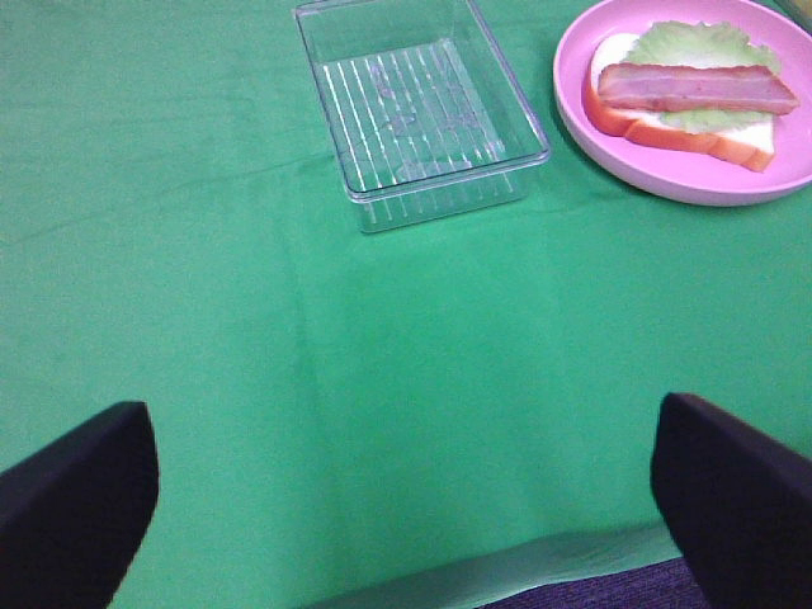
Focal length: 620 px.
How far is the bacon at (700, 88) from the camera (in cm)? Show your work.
Actual span ≈ 13.1 cm
Edge pixels: (599, 85), (789, 91)
Span in the image = √((789 - 599)² + (91 - 85)²) = 190 px
Depth = focal length · actual span / span in the image = 620 · 13.1 / 190 = 42.7 cm
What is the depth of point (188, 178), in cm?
44.5
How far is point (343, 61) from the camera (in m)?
0.506
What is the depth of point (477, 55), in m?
0.474
